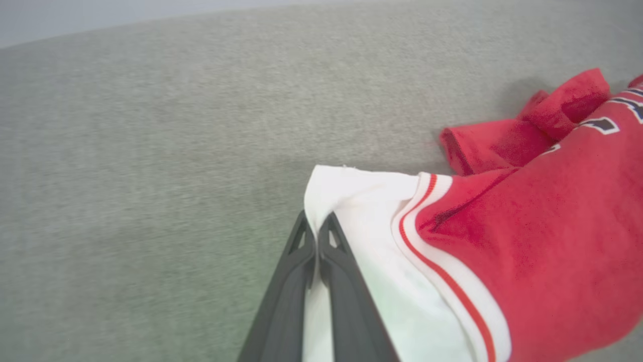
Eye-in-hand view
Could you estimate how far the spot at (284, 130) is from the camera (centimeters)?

18.9

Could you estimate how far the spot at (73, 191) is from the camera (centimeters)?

16.5

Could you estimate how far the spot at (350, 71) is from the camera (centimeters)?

21.3

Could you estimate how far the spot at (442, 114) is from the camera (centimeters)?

20.5

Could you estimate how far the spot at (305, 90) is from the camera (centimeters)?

20.3

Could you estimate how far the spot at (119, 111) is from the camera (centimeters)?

18.6

